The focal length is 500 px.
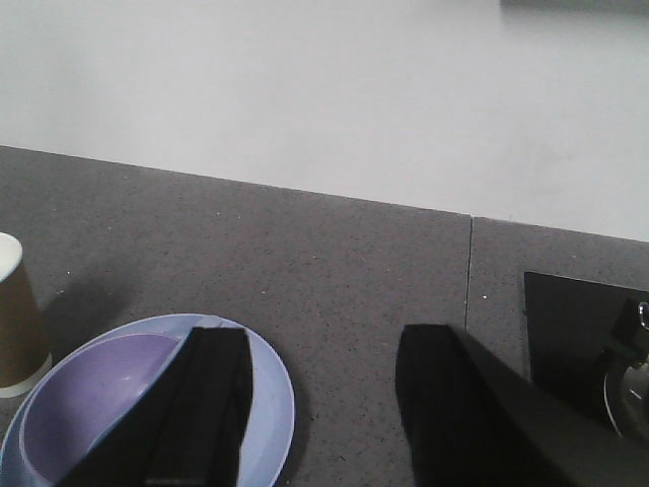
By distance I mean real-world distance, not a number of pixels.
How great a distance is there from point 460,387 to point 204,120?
2.232ft

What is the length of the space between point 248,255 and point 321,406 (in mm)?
229

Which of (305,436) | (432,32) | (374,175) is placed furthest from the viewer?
(374,175)

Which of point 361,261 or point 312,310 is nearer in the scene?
point 312,310

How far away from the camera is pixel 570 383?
18.24 inches

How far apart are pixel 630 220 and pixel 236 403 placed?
2.213 feet

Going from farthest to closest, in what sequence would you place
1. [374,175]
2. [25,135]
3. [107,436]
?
[25,135]
[374,175]
[107,436]

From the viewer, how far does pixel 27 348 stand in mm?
453

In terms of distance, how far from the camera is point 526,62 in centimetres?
56.5

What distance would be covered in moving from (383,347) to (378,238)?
0.178m

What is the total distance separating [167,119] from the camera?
736 mm

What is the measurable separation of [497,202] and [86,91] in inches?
23.84

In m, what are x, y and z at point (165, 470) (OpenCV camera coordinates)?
(-0.021, 0.033, 0.069)

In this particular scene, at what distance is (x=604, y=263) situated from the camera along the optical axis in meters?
0.608

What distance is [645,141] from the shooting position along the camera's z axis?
0.578 meters

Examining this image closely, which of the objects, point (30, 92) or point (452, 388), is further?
point (30, 92)

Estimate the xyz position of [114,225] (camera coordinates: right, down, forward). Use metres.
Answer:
(-0.276, -0.002, 0.673)

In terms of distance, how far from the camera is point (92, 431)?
1.401ft

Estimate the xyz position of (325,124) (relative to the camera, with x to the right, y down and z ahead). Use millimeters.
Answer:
(4, -137, 671)

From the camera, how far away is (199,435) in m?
0.076

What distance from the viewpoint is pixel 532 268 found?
60.1 centimetres

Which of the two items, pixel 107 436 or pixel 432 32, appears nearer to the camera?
pixel 107 436

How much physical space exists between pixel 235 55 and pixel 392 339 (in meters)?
0.405
